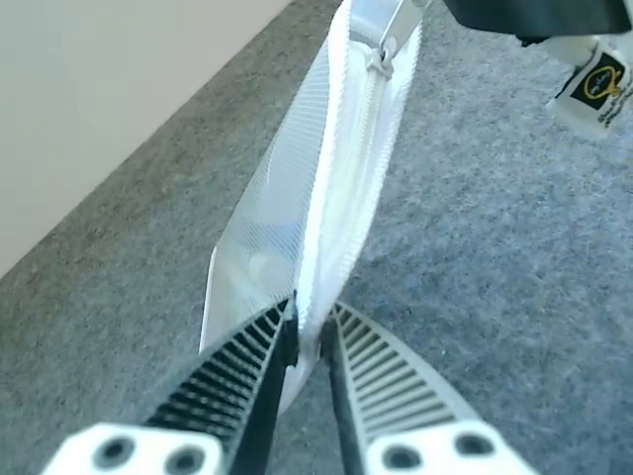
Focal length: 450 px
lens-to-spot at (62, 182) distance ... 461 mm
distance between the spot at (69, 132) and the spot at (62, 182) ... 54 mm
d_depth(the spot at (214, 99), the spot at (356, 107)) ... 297 mm
depth reading for the spot at (69, 132) ... 443 mm
depth to the spot at (542, 351) ... 219 mm
